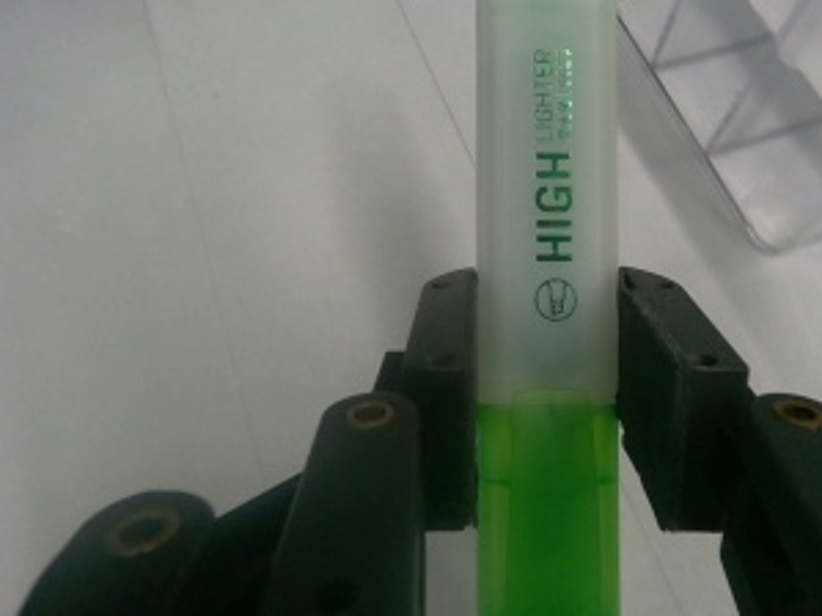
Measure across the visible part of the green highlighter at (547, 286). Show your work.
Real span: about 1.9 cm
Endpoints: (479, 286), (614, 286)
Span in the image = 614 - 479 = 135 px
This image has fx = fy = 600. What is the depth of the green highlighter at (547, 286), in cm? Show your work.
Depth = focal length * real span / span in the image = 600 * 1.9 / 135 = 8.4 cm
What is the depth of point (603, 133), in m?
0.09
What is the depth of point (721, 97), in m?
0.22
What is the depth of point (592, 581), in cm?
8.0
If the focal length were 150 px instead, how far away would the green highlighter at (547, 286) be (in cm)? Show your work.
Depth = focal length * real span / span in the image = 150 * 1.9 / 135 = 2.1 cm
